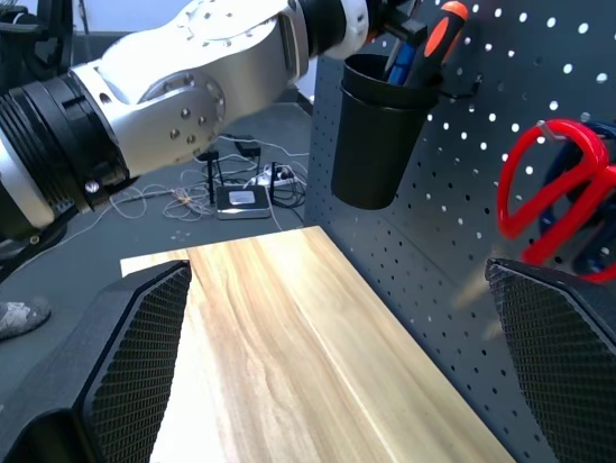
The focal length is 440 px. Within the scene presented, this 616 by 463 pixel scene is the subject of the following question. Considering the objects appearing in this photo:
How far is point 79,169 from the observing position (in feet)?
0.65

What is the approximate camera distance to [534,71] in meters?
0.30

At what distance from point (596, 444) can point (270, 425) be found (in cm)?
35.0

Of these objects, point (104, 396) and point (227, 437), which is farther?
point (227, 437)

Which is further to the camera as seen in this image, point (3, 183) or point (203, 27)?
point (203, 27)

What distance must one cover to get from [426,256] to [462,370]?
4.43 inches

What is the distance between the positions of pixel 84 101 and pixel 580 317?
0.21 meters

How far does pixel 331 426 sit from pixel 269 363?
0.293 ft

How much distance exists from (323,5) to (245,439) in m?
0.33

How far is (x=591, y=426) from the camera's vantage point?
7.1 centimetres

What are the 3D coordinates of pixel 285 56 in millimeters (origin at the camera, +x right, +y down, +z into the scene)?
(-12, -95, 241)

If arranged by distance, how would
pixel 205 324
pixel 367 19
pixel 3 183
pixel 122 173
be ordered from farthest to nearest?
pixel 205 324 > pixel 367 19 > pixel 122 173 > pixel 3 183

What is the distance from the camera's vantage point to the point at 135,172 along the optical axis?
0.22 m

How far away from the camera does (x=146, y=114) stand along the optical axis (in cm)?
20.2

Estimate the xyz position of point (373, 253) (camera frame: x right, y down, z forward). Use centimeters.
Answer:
(8.0, 2.7, 54.8)

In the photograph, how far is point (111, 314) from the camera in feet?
0.23

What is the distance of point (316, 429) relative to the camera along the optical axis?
0.38 meters

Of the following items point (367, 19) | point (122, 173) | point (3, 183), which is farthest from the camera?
point (367, 19)

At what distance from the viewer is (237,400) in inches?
15.80

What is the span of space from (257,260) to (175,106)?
0.39m

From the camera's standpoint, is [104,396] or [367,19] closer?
[104,396]

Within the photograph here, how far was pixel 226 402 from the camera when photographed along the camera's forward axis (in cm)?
39.9

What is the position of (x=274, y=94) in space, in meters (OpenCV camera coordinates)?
(-0.019, -0.075, 0.244)
